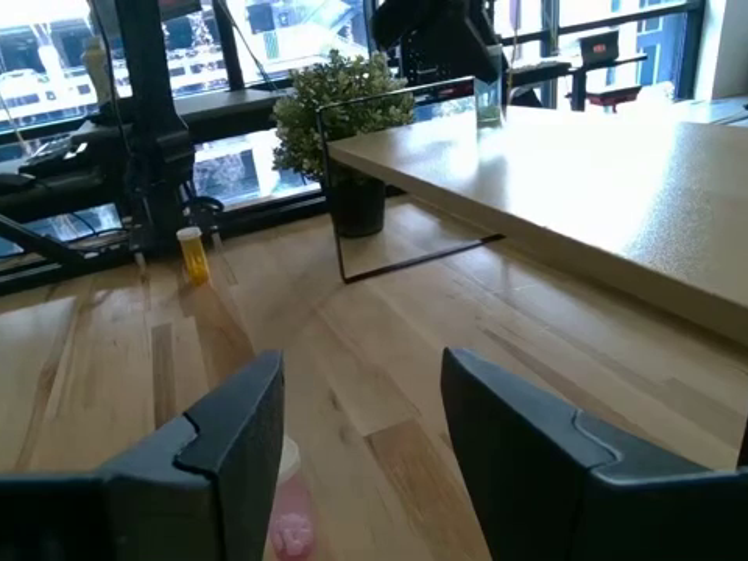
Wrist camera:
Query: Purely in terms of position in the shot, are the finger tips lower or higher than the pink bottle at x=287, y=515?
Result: higher
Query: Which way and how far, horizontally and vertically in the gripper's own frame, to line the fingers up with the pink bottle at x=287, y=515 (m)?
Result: left by 0.030 meters and down by 0.167 meters
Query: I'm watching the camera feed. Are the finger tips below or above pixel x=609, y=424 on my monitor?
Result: above
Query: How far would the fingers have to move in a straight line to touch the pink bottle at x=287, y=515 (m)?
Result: 0.210 meters
